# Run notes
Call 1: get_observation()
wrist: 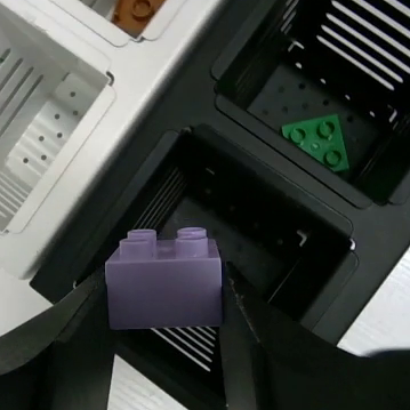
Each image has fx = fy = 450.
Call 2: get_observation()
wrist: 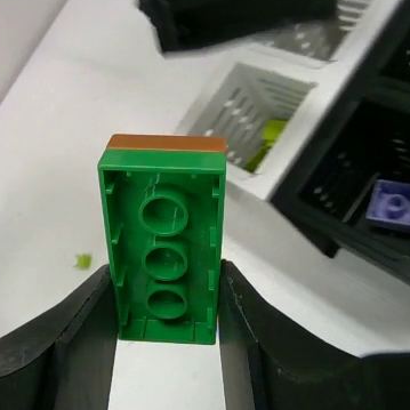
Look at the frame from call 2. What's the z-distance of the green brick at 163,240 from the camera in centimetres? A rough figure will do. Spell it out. thirteen centimetres
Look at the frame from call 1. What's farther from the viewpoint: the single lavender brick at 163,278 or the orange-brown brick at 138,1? the orange-brown brick
